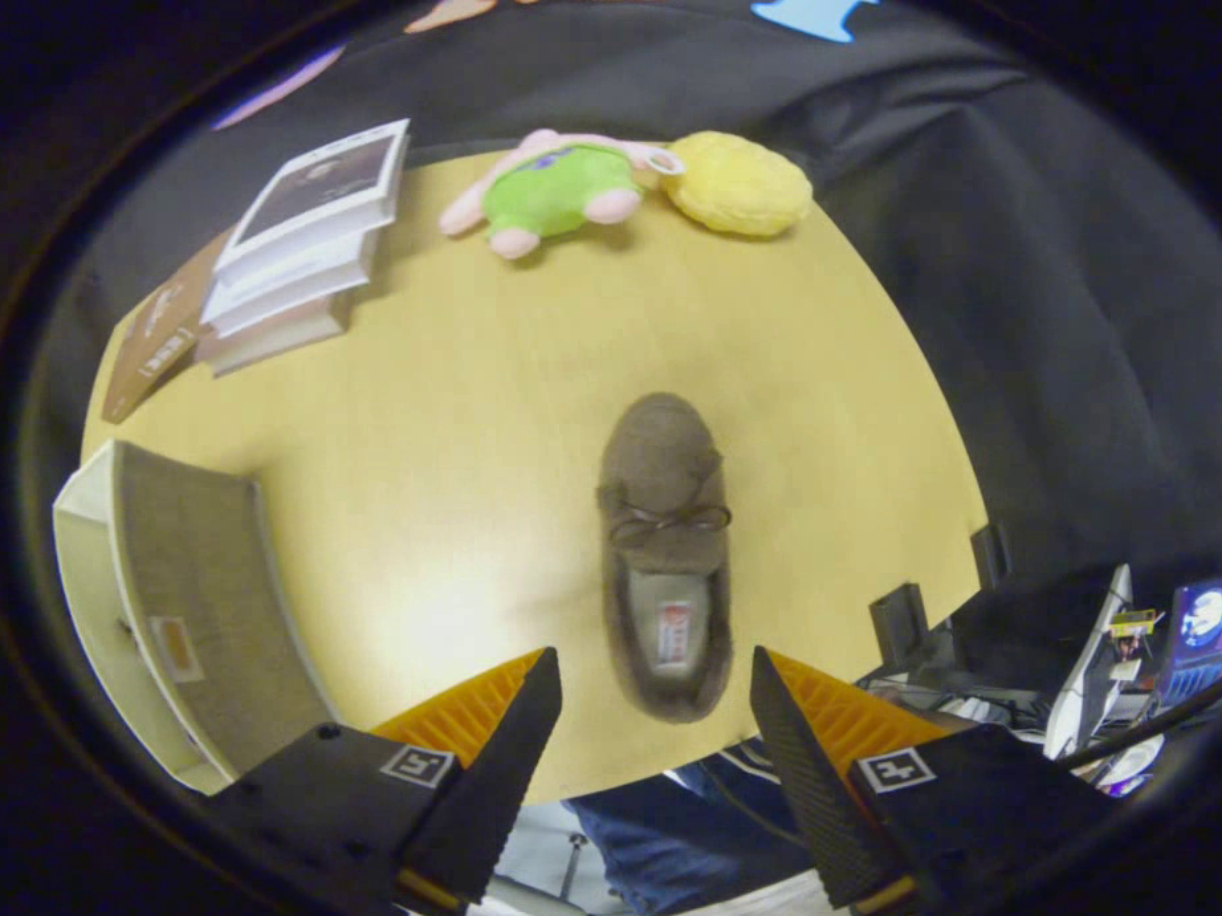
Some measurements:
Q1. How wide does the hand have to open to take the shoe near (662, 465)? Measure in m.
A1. 0.071 m

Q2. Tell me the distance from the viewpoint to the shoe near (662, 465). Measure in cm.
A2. 25.4 cm

